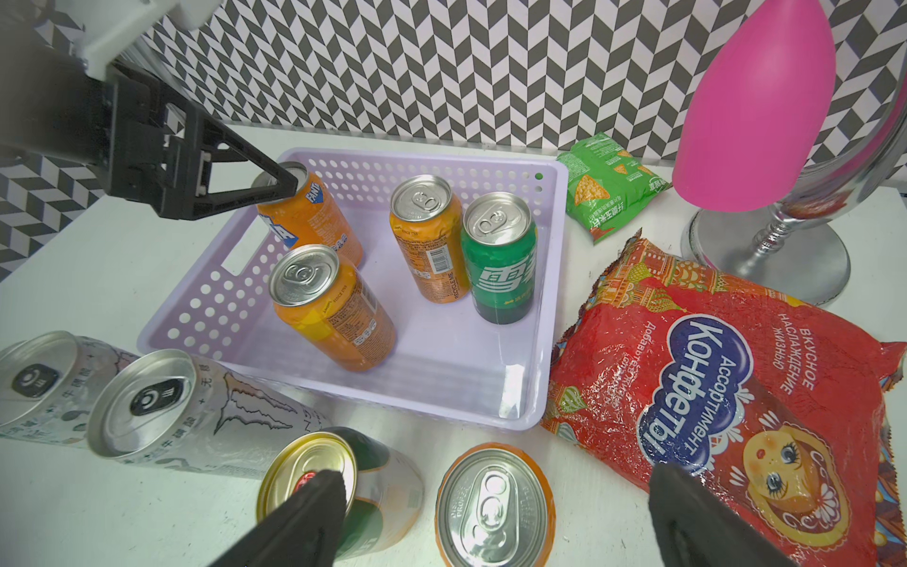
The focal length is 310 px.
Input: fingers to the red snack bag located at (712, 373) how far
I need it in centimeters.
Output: Something like 23.5 cm.
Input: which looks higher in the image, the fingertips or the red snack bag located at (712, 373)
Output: The red snack bag located at (712, 373) is higher in the image.
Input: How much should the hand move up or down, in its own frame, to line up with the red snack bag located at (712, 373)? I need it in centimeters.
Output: You'd move 7.2 cm down.
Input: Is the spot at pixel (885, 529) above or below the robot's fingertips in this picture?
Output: The spot at pixel (885, 529) appears below the robot's fingertips in the picture.
